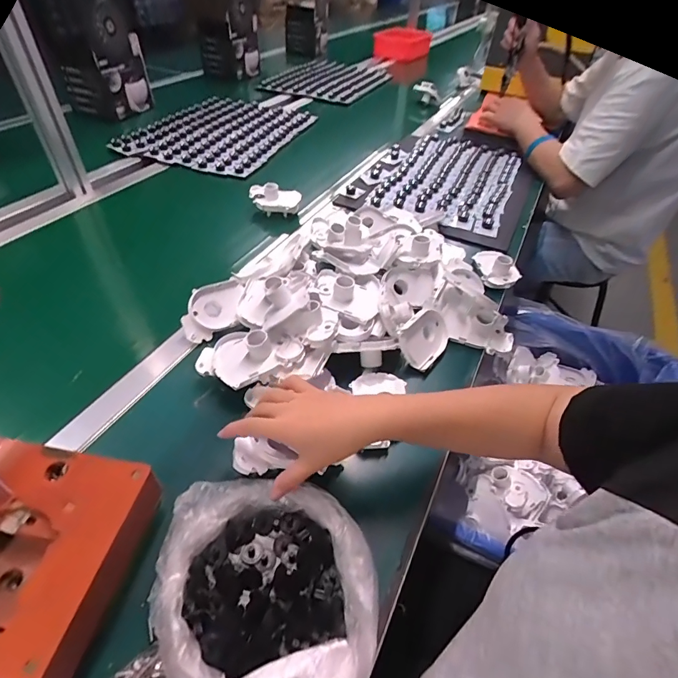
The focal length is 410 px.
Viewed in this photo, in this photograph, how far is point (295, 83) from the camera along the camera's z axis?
132.4 centimetres

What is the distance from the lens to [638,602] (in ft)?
0.682

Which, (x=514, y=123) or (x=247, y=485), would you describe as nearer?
(x=247, y=485)

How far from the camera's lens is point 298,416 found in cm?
37.5

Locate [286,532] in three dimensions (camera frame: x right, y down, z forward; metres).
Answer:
(-0.049, 0.181, 0.381)

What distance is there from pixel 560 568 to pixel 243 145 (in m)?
1.006

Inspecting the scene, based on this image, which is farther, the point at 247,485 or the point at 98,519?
the point at 247,485

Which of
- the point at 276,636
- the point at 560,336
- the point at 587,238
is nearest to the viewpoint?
the point at 276,636

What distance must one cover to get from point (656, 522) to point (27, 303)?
1151 millimetres

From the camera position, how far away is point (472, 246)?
0.750 m

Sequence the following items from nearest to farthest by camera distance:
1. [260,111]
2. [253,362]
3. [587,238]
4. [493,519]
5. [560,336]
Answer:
[253,362]
[493,519]
[560,336]
[587,238]
[260,111]

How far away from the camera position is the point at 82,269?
937 millimetres

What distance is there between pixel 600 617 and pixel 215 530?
29.1 cm

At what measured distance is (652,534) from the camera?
21.4 centimetres

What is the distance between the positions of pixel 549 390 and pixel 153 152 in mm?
952

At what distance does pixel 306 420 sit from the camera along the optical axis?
374 millimetres

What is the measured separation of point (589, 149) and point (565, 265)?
1.031 feet

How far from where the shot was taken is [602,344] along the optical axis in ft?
2.625

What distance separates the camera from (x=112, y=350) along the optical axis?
106.4 centimetres

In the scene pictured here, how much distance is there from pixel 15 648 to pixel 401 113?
4.822 feet

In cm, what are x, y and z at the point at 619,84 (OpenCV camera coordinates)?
(52.3, -47.4, 75.9)

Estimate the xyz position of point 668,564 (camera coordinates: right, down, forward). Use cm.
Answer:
(16.6, 11.3, 20.5)

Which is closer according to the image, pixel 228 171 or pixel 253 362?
pixel 253 362
